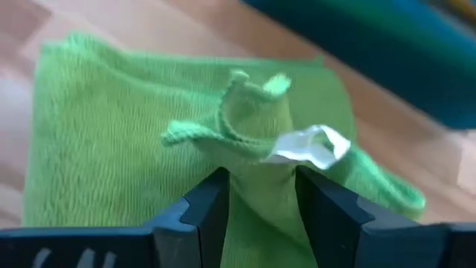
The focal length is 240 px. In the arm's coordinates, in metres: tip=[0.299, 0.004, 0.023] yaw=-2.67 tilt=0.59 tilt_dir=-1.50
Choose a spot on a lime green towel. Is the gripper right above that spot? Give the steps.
Lime green towel: pixel (111, 149)
Going straight down, the gripper lands at: (262, 175)
Offset right in the image ≈ -0.071 m
Offset up in the image ≈ 0.014 m
Image right, in the arm's axes = (cos(yaw), sin(yaw)) = (cos(-2.67), sin(-2.67)) = (-0.891, -0.454)
Image up, in the arm's axes = (-sin(yaw), cos(yaw)) = (0.454, -0.891)
Move = offset right · image right + offset up · image up = -0.071 · (-0.891, -0.454) + 0.014 · (0.454, -0.891) = (0.070, 0.020) m
New position = tip + move = (0.299, 0.004) + (0.070, 0.020) = (0.369, 0.024) m
Distance to move = √(0.070² + 0.020²) = 0.073 m
Lined up (within 0.02 m)? 0.073 ≥ 0.02, so no
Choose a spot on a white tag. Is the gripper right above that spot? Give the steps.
White tag: pixel (309, 144)
Going straight down, the gripper lands at: (262, 175)
Offset right in the image ≈ 0.014 m
Offset up in the image ≈ 0.012 m
Image right, in the arm's axes = (cos(yaw), sin(yaw)) = (cos(-2.67), sin(-2.67)) = (-0.891, -0.454)
Image up, in the arm's axes = (-sin(yaw), cos(yaw)) = (0.454, -0.891)
Move = offset right · image right + offset up · image up = 0.014 · (-0.891, -0.454) + 0.012 · (0.454, -0.891) = (-0.007, -0.017) m
New position = tip + move = (0.299, 0.004) + (-0.007, -0.017) = (0.292, -0.013) m
Distance to move = √((-0.007)² + (-0.017)²) = 0.018 m
Lined up (within 0.02 m)? 0.018 < 0.02, so yes
